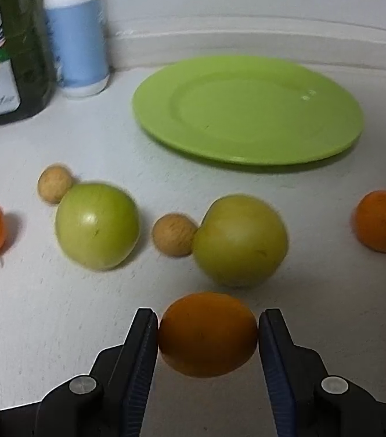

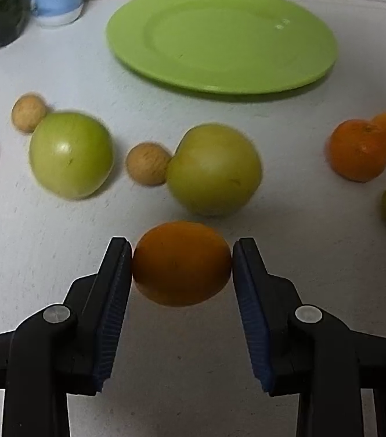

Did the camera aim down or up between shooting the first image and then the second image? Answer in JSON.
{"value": "down"}
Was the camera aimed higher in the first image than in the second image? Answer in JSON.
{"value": "yes"}
